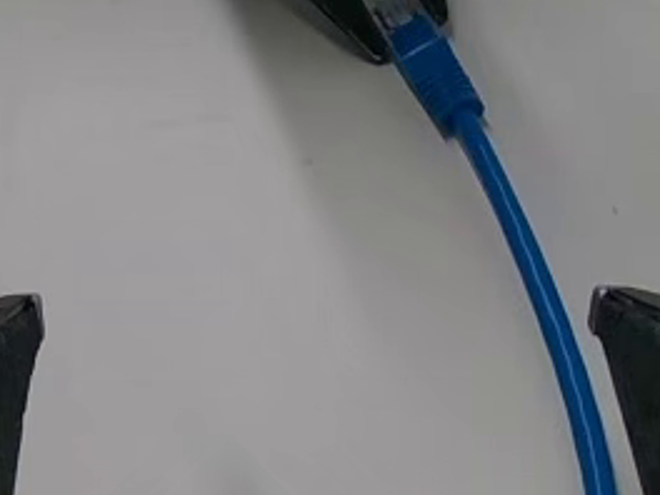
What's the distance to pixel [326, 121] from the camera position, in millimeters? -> Pixel [326, 121] sits about 225 millimeters away.
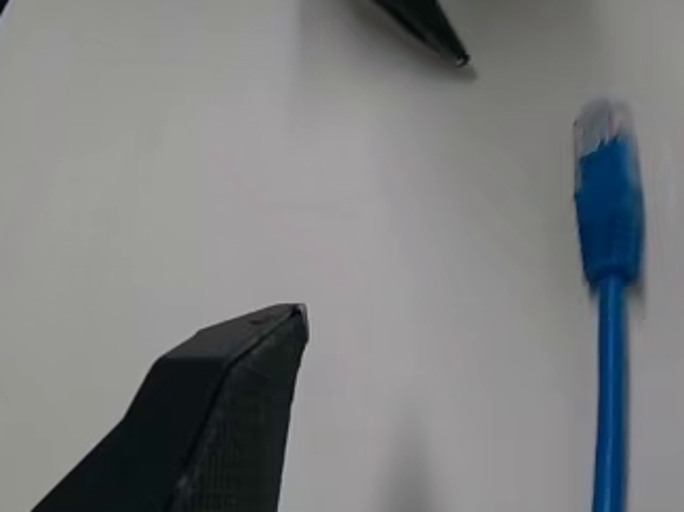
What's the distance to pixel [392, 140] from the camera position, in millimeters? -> Pixel [392, 140] sits about 188 millimeters away.
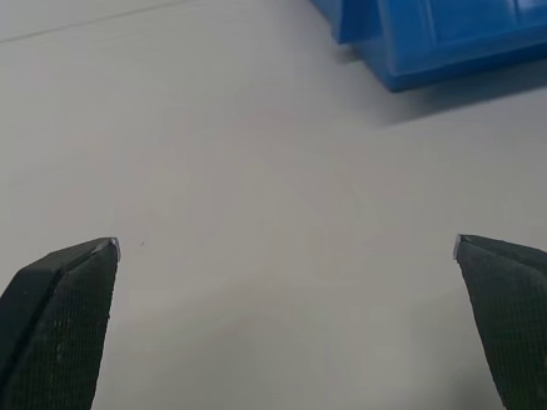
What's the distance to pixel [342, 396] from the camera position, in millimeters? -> Pixel [342, 396] sits about 111 millimeters away.
